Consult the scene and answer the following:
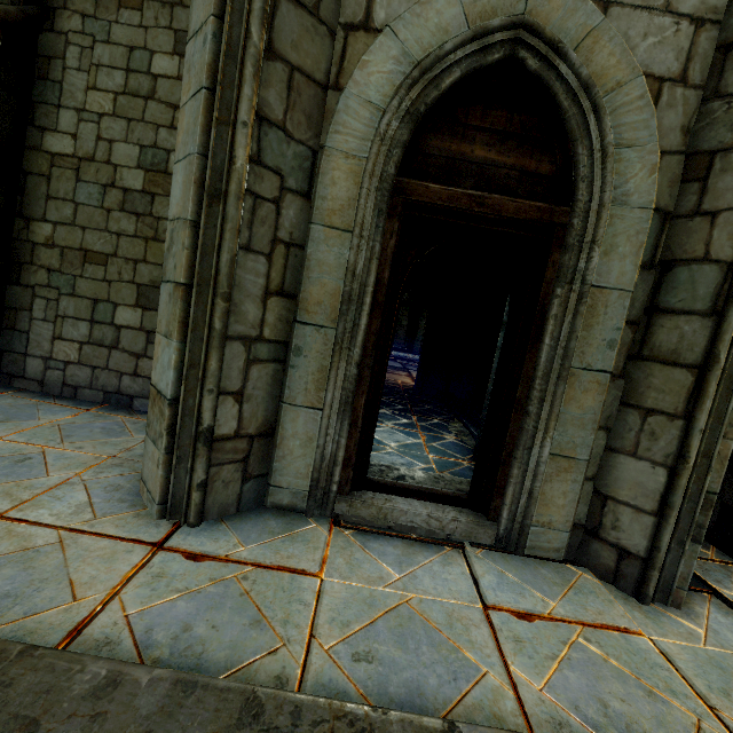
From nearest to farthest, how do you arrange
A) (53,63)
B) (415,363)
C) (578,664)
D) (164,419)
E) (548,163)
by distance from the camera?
(578,664) < (164,419) < (548,163) < (53,63) < (415,363)

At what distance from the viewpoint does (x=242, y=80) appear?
2.30m

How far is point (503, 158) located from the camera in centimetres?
287

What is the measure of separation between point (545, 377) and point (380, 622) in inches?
83.7

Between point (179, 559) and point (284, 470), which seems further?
point (284, 470)

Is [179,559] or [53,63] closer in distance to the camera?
[179,559]

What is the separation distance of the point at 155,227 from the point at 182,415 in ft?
11.2

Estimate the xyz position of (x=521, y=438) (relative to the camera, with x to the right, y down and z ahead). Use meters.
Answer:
(1.27, 0.59, 3.01)

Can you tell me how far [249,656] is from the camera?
1.81m

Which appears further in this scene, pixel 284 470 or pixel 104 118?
pixel 104 118

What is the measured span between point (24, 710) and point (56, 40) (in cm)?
696

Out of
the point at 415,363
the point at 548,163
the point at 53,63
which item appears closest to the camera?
the point at 548,163

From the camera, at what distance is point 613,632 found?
242cm

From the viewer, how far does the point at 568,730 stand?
68.5 inches

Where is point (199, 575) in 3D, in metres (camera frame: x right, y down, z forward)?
(-1.03, 1.30, 2.27)

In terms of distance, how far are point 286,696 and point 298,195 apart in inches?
115

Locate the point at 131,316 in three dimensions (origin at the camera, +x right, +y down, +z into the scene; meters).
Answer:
(-3.13, -0.66, 4.88)

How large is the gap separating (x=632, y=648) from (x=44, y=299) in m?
7.02

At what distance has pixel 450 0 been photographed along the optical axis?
2.61m

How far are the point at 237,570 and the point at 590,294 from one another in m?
3.21

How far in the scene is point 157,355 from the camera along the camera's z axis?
9.12 feet

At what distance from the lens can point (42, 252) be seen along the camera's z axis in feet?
15.9

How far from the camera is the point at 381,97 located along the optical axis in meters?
2.70
